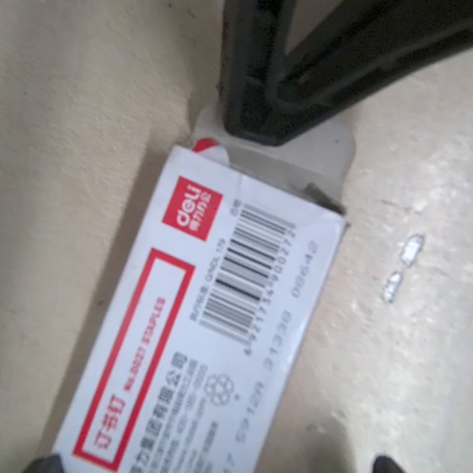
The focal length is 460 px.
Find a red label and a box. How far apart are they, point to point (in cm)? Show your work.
Red label: pixel (194, 207), depth ≈ 9.8 cm
Box: pixel (231, 259), depth ≈ 9.7 cm
Offset across the image ≈ 1.3 cm
Depth offset = 9.8 - 9.7 = 0.1 cm
Total distance = √(offset across the image² + depth offset²) = √(1.3² + 0.1²) = 1.3 cm
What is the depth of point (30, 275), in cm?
10.7
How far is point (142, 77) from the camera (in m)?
0.112
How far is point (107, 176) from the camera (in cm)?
11.0
